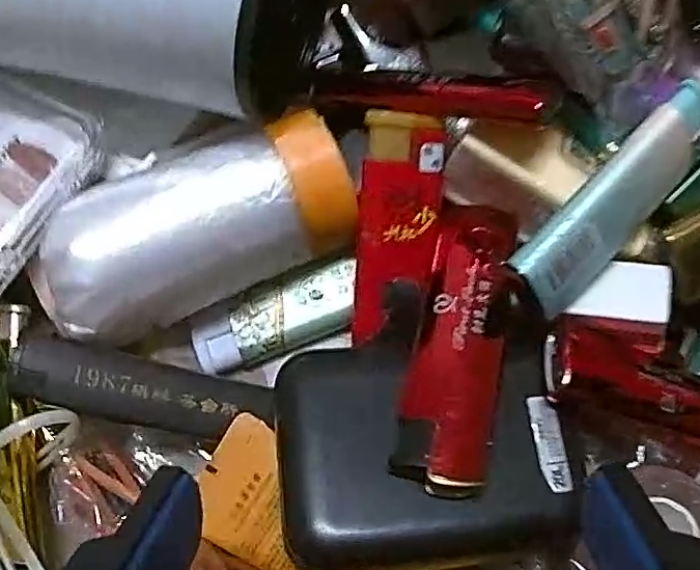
Quick sanity check: the surface at (16, 27) more than 3 inches out from the camera?
[1] No
[2] Yes
=> [2] Yes
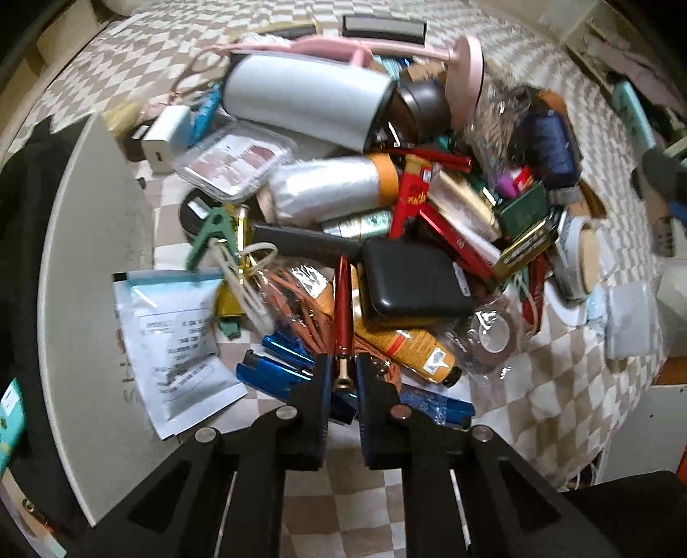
Quick sanity check: the surface at (500, 195) more than 16 inches out from the camera?
[1] Yes
[2] No
=> [2] No
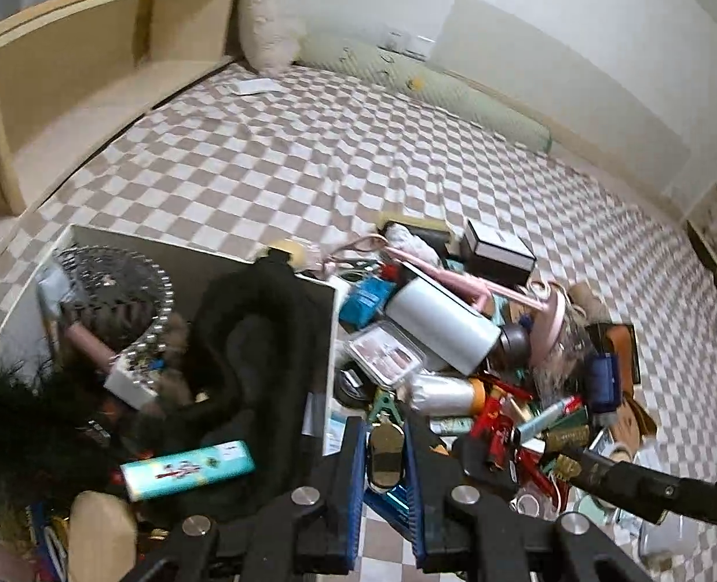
Quick sanity check: the surface at (479, 236) more than 10 inches out from the camera?
[1] No
[2] Yes
=> [2] Yes
